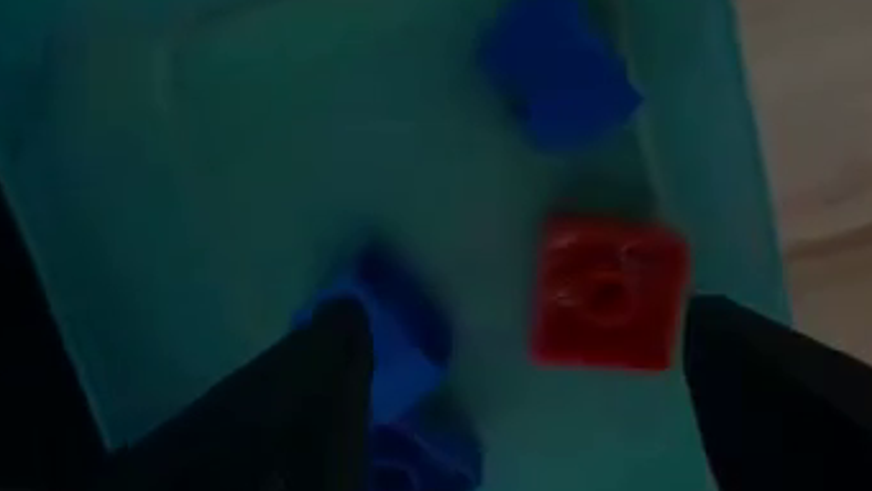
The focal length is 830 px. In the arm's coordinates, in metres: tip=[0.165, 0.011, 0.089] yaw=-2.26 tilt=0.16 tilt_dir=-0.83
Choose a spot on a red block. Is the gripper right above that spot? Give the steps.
Red block: at (609, 292)
Going straight down, the gripper lands at: (494, 184)
Error right in the picture ≈ 0.026 m
Error up in the picture ≈ -0.022 m
Picture right, in the arm's axes = (cos(yaw), sin(yaw)) = (cos(-2.26), sin(-2.26)) = (-0.636, -0.772)
Picture up, in the arm's axes = (-sin(yaw), cos(yaw)) = (0.772, -0.636)
Move = error right × picture right + error up × picture up = 0.026 × (-0.636, -0.772) + (-0.022) × (0.772, -0.636) = (-0.034, -0.006) m
Goal = tip + move = (0.165, 0.011) + (-0.034, -0.006) = (0.131, 0.005) m
Length of the move = √((-0.034)² + (-0.006)²) = 0.035 m
Lined up (within 0.02 m)? 0.035 ≥ 0.02, so no
